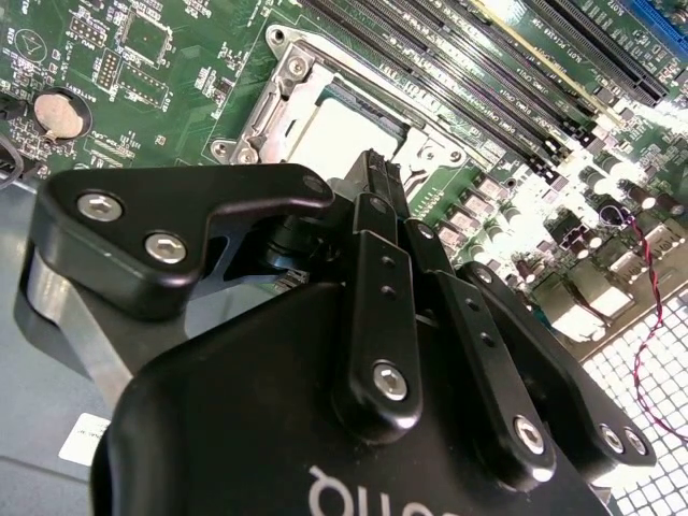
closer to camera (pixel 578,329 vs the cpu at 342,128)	cpu at 342,128
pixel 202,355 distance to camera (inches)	2.6
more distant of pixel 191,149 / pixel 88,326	pixel 191,149
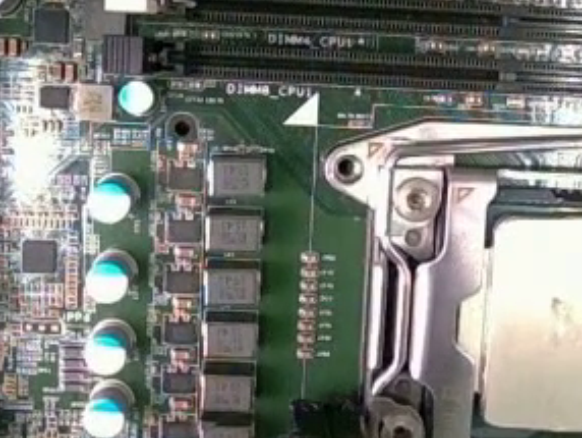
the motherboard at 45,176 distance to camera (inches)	6.1
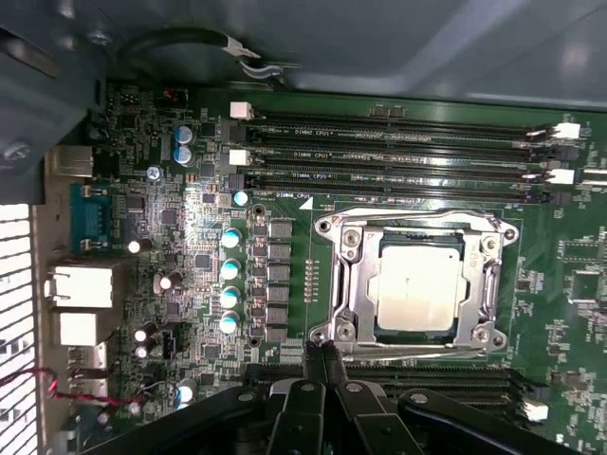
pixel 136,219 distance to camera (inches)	7.2
